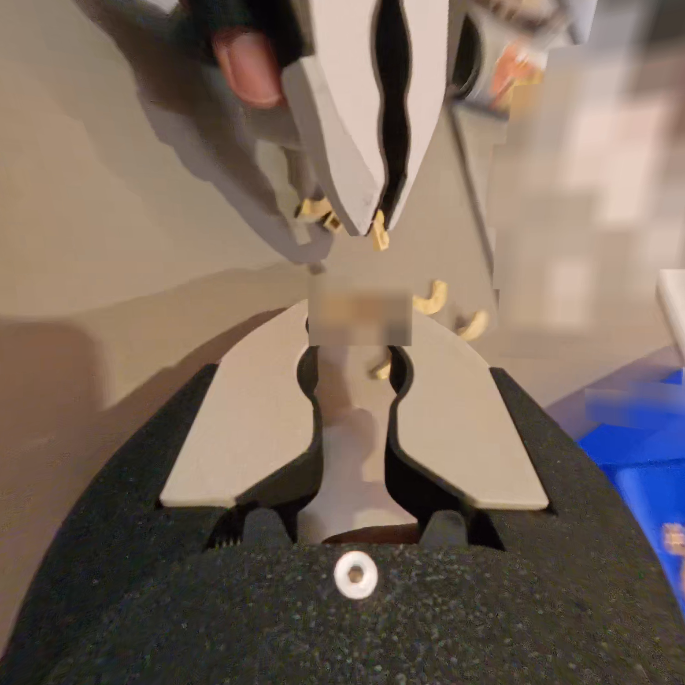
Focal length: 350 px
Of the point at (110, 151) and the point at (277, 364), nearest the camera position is the point at (277, 364).
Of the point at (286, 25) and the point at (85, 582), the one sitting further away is the point at (286, 25).
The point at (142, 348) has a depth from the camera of 0.133 m.
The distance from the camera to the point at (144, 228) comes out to 0.141 m.
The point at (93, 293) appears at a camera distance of 0.129 m.
